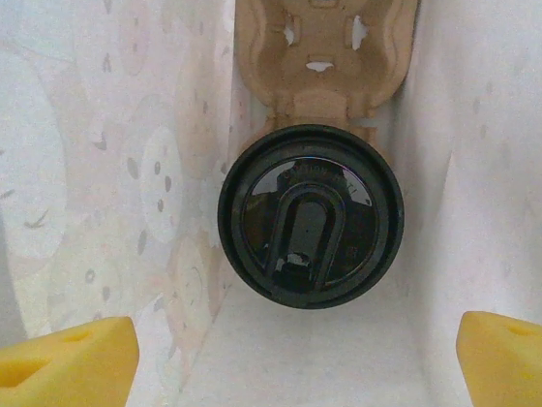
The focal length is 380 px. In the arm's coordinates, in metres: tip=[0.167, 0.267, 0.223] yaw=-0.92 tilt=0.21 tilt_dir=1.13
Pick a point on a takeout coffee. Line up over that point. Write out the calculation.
Takeout coffee: at (312, 213)
Going straight down, the gripper lands at: (313, 227)
Error right in the image ≈ -0.001 m
Error up in the image ≈ 0.006 m
Image right, in the arm's axes = (cos(yaw), sin(yaw)) = (cos(-0.92), sin(-0.92)) = (0.606, -0.796)
Image up, in the arm's axes = (-sin(yaw), cos(yaw)) = (0.796, 0.606)
Move = error right × image right + error up × image up = -0.001 × (0.606, -0.796) + 0.006 × (0.796, 0.606) = (0.004, 0.004) m
Goal = tip + move = (0.167, 0.267) + (0.004, 0.004) = (0.171, 0.271) m
Length of the move = √(0.004² + 0.004²) = 0.006 m
Lined up already (within 0.02 m)? 0.006 < 0.02, so yes
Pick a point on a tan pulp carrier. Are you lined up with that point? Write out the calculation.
Tan pulp carrier: at (321, 35)
Going straight down, the gripper lands at: (313, 227)
Error right in the image ≈ 0.001 m
Error up in the image ≈ 0.096 m
Image right, in the arm's axes = (cos(yaw), sin(yaw)) = (cos(-0.92), sin(-0.92)) = (0.606, -0.796)
Image up, in the arm's axes = (-sin(yaw), cos(yaw)) = (0.796, 0.606)
Move = error right × image right + error up × image up = 0.001 × (0.606, -0.796) + 0.096 × (0.796, 0.606) = (0.077, 0.057) m
Goal = tip + move = (0.167, 0.267) + (0.077, 0.057) = (0.244, 0.324) m
Length of the move = √(0.077² + 0.057²) = 0.096 m
Lined up (within 0.02 m)? 0.096 ≥ 0.02, so no
